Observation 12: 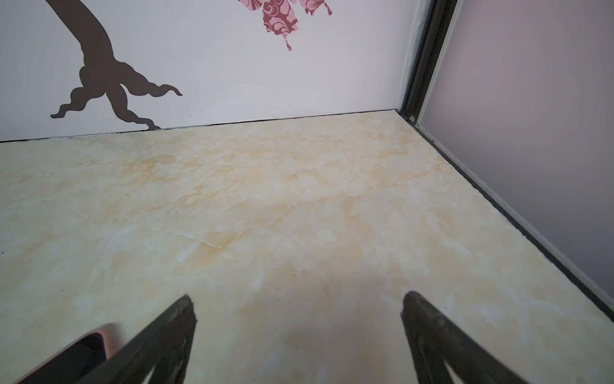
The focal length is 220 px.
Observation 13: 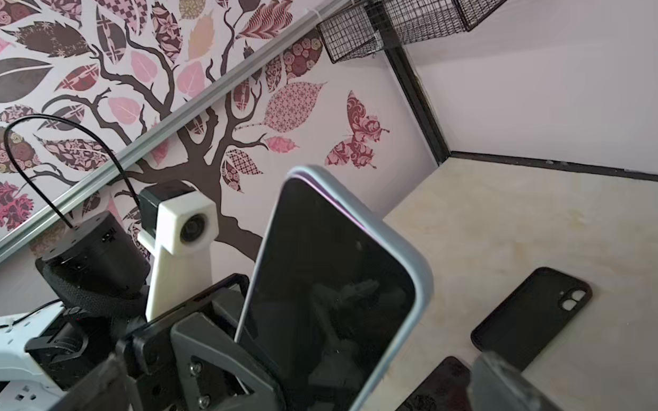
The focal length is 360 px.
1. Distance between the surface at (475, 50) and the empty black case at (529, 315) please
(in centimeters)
47.1 centimeters or so.
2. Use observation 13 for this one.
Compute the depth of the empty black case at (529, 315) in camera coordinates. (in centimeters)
50.9 centimeters, roughly.
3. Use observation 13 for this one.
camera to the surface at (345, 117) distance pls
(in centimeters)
I'd say 85.0 centimeters.
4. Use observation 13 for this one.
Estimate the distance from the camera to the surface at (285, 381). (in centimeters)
Somewhere near 19.3 centimeters.
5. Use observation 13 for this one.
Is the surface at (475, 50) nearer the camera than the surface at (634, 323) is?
nope
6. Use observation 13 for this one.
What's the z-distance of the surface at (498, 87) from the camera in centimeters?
The surface at (498, 87) sits about 73.0 centimeters away.
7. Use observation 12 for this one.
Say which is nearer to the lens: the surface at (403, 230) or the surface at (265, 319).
The surface at (265, 319), it seems.
